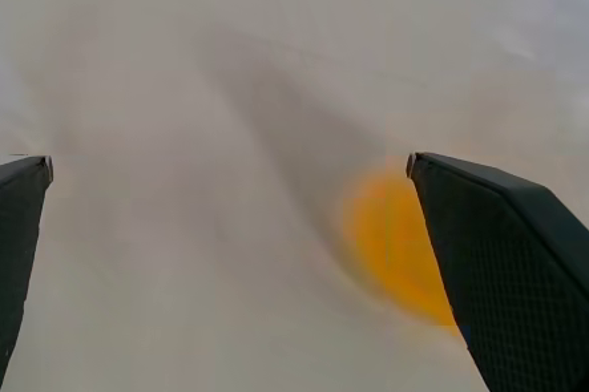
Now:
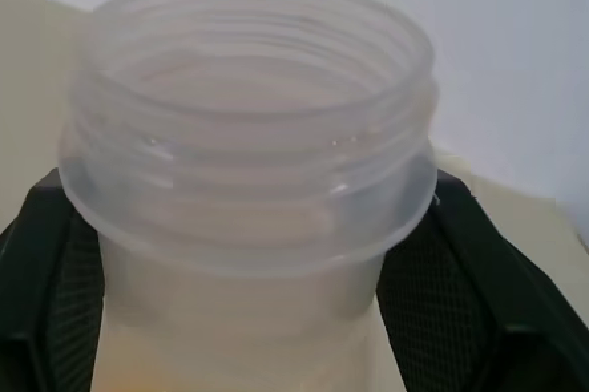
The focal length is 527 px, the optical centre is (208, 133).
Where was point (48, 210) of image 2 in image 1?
on the gripper
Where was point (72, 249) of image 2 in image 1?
on the gripper
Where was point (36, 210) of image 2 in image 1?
on the gripper
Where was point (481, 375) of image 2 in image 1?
on the gripper
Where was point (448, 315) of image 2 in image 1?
on the gripper
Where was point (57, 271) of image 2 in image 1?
on the gripper
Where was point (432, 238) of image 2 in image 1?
on the gripper
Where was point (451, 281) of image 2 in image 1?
on the gripper
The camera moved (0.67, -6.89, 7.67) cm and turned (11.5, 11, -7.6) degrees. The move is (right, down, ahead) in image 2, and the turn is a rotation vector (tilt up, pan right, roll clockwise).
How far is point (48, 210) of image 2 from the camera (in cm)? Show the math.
Match in image 1: it moves with the camera, so can't triangulate
Estimated depth ≈ 6.9 cm
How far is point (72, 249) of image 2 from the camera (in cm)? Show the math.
Match in image 1: it moves with the camera, so can't triangulate
Estimated depth ≈ 6.5 cm
